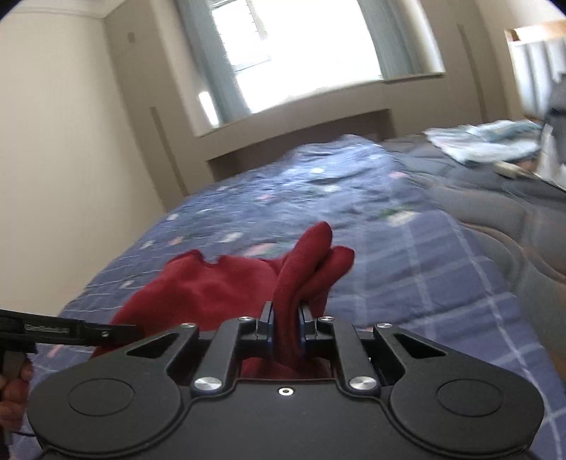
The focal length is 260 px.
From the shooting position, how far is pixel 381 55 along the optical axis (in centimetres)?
164.8

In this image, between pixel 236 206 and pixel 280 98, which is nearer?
pixel 236 206

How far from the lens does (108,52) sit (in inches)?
55.91

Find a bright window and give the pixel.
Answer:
(301, 46)

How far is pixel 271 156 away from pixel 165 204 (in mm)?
975

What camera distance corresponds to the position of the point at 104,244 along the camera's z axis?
1.423 m

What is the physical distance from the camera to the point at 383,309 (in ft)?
0.800

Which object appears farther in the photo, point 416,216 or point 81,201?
point 81,201

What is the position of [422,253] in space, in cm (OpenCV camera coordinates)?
(16.3, 1.1, 28.9)

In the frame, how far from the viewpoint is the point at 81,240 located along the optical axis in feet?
4.114

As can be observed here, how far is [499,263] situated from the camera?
0.859 ft

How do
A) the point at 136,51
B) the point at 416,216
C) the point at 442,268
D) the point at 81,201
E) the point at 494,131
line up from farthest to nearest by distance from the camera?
the point at 136,51
the point at 81,201
the point at 494,131
the point at 416,216
the point at 442,268

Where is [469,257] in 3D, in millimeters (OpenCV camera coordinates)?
(206, 14, 247)

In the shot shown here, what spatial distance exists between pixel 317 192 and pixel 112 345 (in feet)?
1.832

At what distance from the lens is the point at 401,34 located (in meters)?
1.512

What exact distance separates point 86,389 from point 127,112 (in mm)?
2370

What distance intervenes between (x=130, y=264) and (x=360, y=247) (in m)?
0.638

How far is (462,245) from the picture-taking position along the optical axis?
0.879 ft
